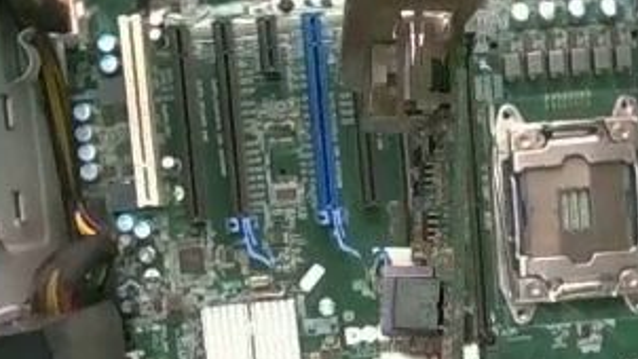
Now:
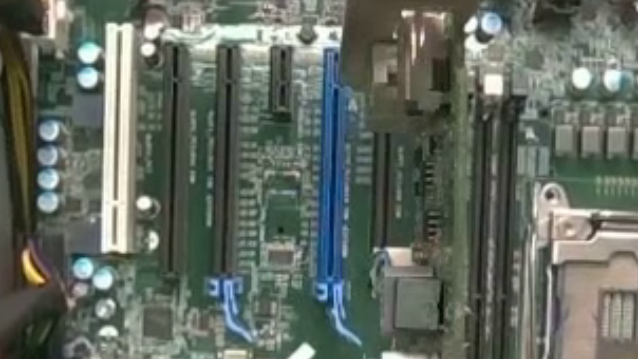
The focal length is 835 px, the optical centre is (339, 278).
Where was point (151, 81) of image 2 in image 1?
[161, 60]
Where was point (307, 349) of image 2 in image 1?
[318, 268]
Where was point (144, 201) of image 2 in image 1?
[168, 161]
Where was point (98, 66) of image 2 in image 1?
[115, 53]
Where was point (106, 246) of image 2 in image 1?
[141, 201]
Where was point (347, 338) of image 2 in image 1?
[349, 254]
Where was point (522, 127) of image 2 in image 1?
[476, 60]
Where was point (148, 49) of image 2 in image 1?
[155, 33]
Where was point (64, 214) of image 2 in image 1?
[103, 180]
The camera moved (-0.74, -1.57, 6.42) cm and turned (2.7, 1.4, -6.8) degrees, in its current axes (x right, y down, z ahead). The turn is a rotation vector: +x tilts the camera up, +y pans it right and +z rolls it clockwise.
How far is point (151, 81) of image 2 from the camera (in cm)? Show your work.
Match in image 1: (161, 60)
Lens distortion: small
With the camera's turn undone = (161, 60) rotated by (-2.7, -1.4, 6.8) degrees = (166, 80)
Disparity in x = 166 - 151 = 15 px
Pixels from centre = 166 - 339 = -173 px
Depth = (focal length × move right - pixels from centre × move ahead) / disparity = (835 × (-0.74) - (-173) × 6.42) / 15 = (-617.9 - (-1110.66)) / 15 = 492.76 / 15 = 32.9 cm
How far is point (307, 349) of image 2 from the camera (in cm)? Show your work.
Match in image 1: (318, 268)
Lens distortion: small
With the camera's turn undone = (318, 268) rotated by (-2.7, -1.4, 6.8) degrees = (297, 304)
Disparity in y = 304 - 349 = -45 px
Pixels from centre = 304 - 278 = 26 px
Depth = (focal length × move down - pixels from centre × move ahead) / disparity = (835 × (-1.57) - 26 × 6.42) / (-45) = (-1310.95 - 166.92) / (-45) = -1477.87 / (-45) = 32.8 cm
